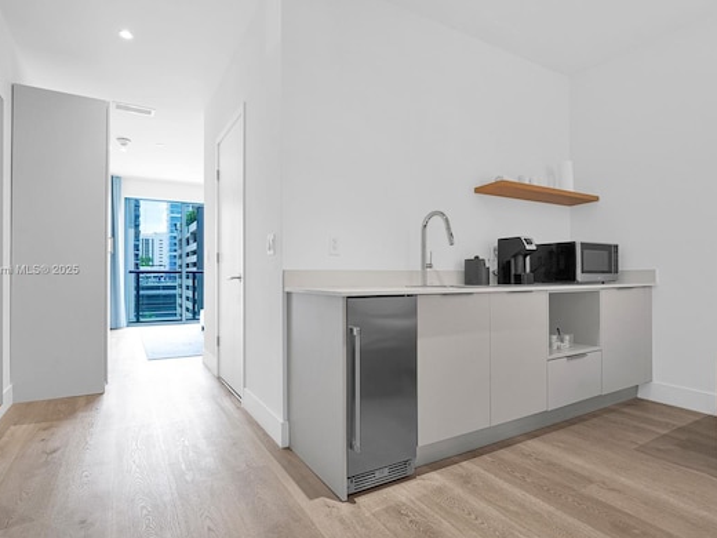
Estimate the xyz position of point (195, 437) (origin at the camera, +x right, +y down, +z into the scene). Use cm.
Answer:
(-90, 93, 226)

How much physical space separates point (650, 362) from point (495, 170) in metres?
1.76

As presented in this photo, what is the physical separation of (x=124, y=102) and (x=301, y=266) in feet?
10.4

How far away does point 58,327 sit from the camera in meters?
3.01

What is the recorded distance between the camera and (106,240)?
3.19 metres

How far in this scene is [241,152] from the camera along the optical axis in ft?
9.31

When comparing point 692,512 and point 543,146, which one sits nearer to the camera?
point 692,512

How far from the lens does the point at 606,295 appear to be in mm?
2756

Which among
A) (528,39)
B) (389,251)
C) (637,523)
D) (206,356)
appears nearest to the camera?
(637,523)

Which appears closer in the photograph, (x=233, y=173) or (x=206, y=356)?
(x=233, y=173)

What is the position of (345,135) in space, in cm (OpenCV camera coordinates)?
(-8, -74, 234)

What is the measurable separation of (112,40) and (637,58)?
12.5 feet

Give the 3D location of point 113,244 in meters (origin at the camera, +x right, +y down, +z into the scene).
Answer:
(-3.94, -0.39, 6.59)

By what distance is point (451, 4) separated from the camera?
2.59 m

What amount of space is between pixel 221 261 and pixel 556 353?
2.61 m

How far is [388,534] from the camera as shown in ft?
4.72

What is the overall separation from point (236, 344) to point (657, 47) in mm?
3696

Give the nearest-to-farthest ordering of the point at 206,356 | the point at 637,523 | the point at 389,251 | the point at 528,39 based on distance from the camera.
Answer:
the point at 637,523, the point at 389,251, the point at 528,39, the point at 206,356

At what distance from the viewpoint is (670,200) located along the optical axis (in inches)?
118

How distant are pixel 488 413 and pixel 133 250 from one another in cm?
713

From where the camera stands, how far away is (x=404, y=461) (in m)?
1.83

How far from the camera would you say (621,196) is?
326 centimetres
